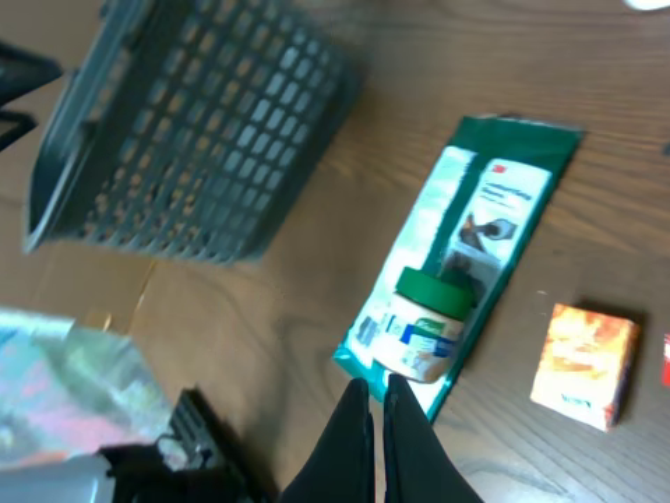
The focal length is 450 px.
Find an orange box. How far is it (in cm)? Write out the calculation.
Position in the image: (584, 365)
Edges: (571, 418), (598, 311)
Apparent size = √((598 - 571)² + (418 - 311)²) = 110 px
True size ≈ 7.6 cm
Depth = focal length · true size / apparent size = 450 · 7.6 / 110 = 31.1 cm
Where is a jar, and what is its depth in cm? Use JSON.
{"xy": [429, 324], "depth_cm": 36.4}
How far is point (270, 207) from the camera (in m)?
0.636
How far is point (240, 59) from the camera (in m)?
0.504
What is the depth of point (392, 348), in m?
0.370
